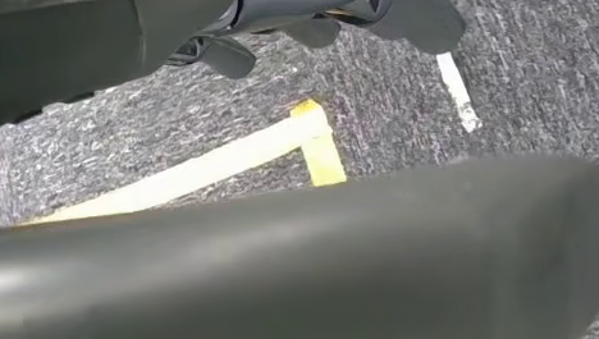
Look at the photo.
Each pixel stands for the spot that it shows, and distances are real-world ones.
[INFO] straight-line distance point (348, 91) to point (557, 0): 23.8 centimeters
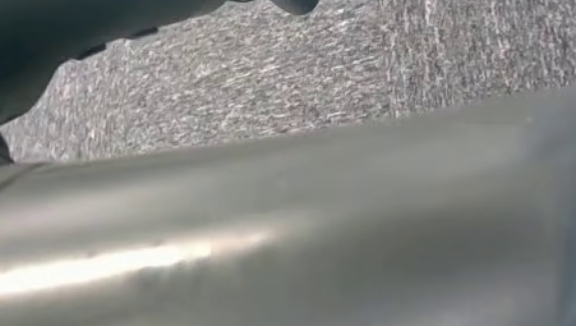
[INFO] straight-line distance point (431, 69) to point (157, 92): 36.8 centimeters
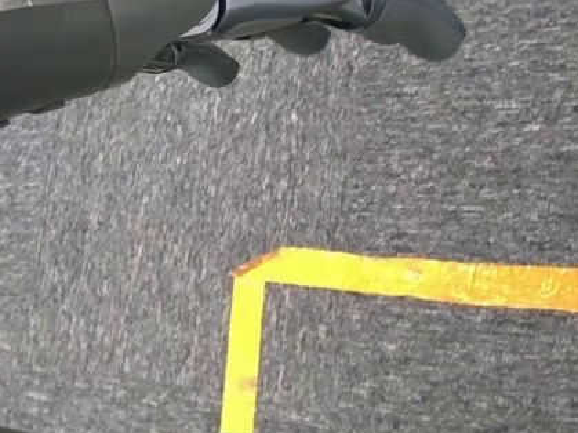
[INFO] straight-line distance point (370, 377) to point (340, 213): 15.2 centimeters
